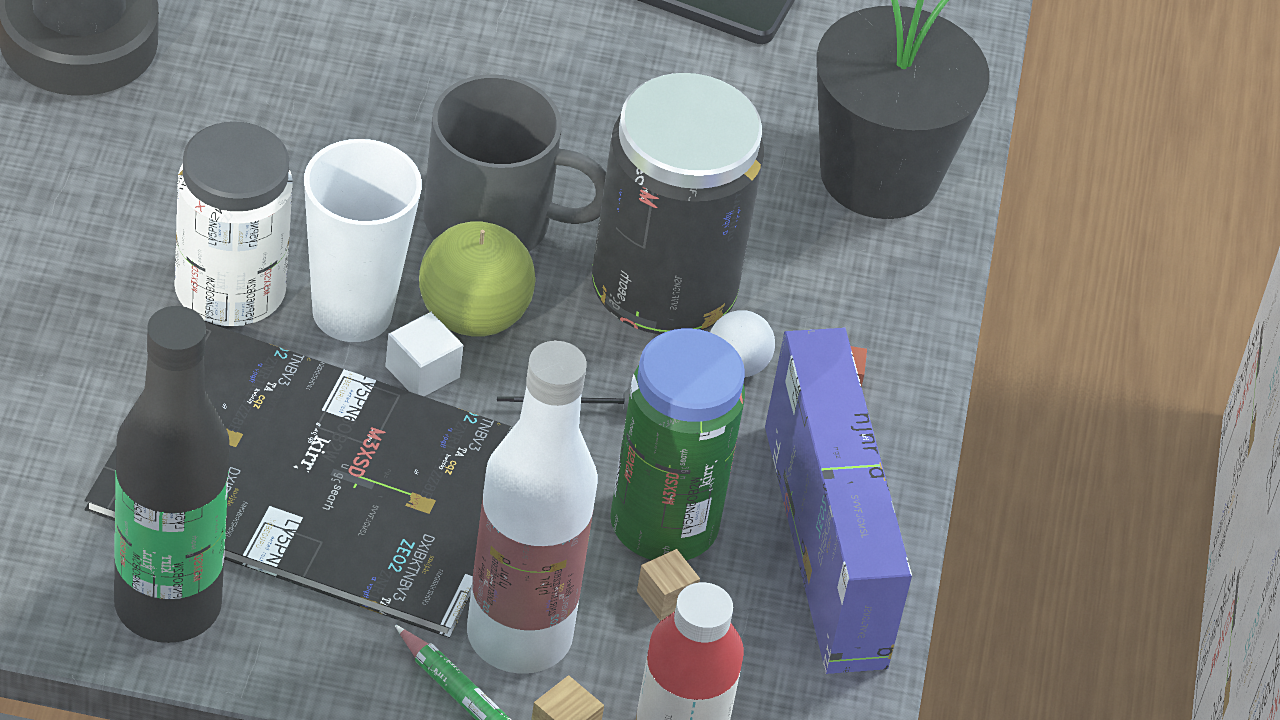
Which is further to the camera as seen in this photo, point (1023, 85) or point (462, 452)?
point (1023, 85)

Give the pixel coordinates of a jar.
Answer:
[233,223]

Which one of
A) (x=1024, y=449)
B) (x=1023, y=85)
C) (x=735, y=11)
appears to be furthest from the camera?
(x=1023, y=85)

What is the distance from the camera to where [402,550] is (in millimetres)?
2287

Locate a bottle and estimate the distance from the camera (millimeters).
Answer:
[535, 522], 2150 millimeters

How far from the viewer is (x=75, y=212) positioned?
2441mm

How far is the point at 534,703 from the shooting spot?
2.21m

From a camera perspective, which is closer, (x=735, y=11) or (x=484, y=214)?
(x=484, y=214)

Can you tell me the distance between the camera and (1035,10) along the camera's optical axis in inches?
143.67

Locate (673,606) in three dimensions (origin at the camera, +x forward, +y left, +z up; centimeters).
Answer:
(228.3, -1.9, -13.9)

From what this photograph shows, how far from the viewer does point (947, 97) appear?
8.033ft

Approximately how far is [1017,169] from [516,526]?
143.7 centimetres

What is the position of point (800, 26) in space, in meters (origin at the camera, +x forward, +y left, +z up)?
(2.614, -0.104, 0.215)

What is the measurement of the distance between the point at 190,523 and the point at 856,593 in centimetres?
36.6

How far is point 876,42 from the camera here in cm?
247.3

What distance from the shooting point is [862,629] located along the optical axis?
7.370 ft

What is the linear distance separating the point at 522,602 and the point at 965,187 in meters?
0.49

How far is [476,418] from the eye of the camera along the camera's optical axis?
2.36 metres

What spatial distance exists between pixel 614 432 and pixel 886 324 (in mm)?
193
